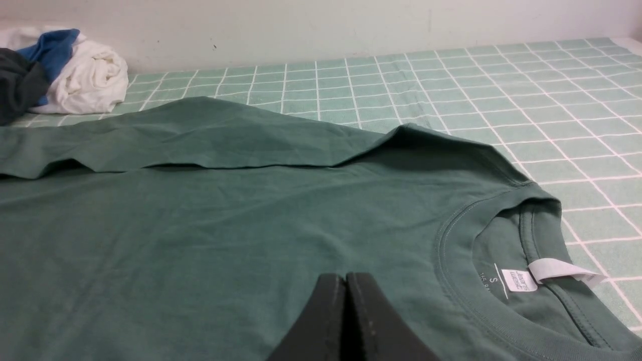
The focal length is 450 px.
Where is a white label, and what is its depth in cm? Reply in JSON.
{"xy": [520, 284], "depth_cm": 31.7}
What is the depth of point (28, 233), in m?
0.399
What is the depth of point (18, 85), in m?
0.598
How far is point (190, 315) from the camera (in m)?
0.312
